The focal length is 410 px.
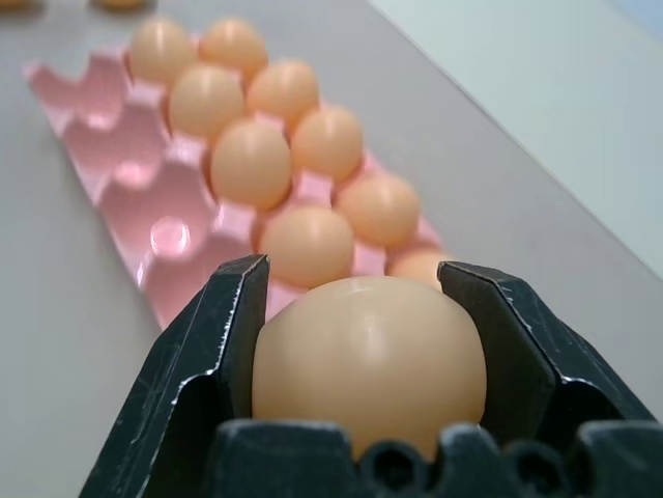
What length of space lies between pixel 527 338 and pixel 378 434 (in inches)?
1.16

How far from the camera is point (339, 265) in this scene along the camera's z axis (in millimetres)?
185

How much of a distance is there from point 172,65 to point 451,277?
21.7 centimetres

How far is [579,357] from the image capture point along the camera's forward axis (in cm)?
6.2

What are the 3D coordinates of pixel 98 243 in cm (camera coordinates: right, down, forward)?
(-11.5, -0.2, 20.6)

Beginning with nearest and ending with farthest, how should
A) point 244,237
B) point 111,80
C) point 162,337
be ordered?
point 162,337
point 244,237
point 111,80

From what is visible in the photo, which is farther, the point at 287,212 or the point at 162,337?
the point at 287,212

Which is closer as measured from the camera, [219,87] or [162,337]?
[162,337]

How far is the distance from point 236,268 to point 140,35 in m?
0.21

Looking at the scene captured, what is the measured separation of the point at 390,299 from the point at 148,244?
139 millimetres

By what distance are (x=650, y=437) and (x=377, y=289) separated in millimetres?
47

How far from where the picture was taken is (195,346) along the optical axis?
0.207ft

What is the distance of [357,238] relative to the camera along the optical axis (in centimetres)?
20.9

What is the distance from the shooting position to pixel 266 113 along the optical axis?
23.8 centimetres

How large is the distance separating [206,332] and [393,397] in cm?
3.4

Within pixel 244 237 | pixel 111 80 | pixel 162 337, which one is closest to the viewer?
pixel 162 337

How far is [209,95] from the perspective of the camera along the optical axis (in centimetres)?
21.7

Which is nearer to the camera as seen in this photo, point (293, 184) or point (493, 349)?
point (493, 349)

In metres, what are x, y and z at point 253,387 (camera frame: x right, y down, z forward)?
(-0.013, 0.025, 0.074)

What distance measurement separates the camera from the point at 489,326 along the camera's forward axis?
0.08 meters

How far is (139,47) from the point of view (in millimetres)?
231

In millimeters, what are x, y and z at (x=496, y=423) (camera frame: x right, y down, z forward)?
(30, 31, 71)

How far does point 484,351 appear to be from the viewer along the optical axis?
77 mm
